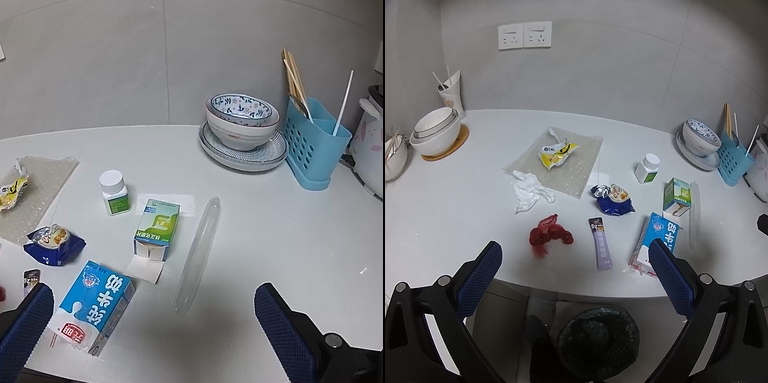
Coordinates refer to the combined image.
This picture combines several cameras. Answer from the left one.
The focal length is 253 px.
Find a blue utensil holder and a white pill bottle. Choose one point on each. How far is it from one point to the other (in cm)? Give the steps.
Blue utensil holder: at (314, 147), depth ≈ 37.3 cm
White pill bottle: at (114, 192), depth ≈ 37.7 cm
Gap in the image plane ≈ 35.5 cm
Depth gap = 37.7 − 37.3 = 0.4 cm
Total distance = √(gap in the image plane² + depth gap²) = √(35.5² + 0.4²) = 35.5 cm
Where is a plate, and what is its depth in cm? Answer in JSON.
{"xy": [247, 161], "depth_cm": 42.2}
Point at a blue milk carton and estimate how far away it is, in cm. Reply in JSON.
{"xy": [97, 306], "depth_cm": 27.7}
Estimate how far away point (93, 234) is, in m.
0.393
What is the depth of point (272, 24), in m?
0.352
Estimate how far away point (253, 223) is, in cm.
38.7
